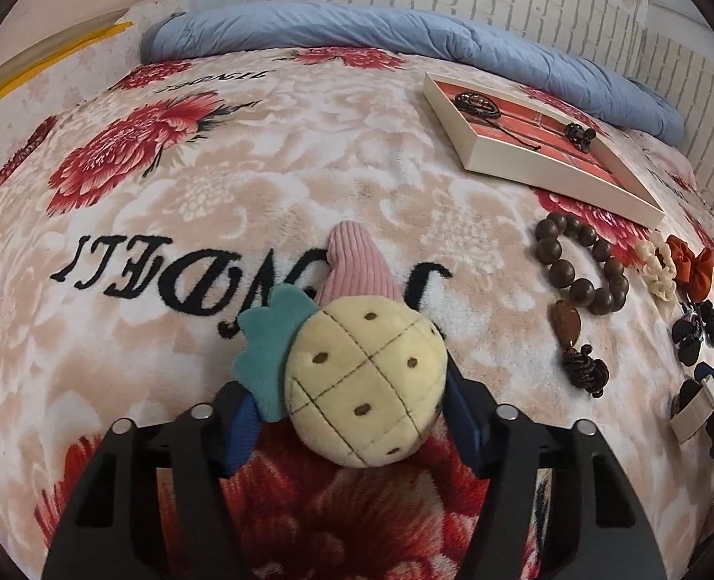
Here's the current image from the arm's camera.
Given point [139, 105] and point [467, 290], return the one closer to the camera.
point [467, 290]
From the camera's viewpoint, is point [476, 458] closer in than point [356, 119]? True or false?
true
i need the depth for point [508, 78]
around 597 millimeters
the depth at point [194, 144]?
around 223 millimeters
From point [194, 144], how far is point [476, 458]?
around 306 millimeters
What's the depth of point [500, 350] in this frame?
around 134 millimeters
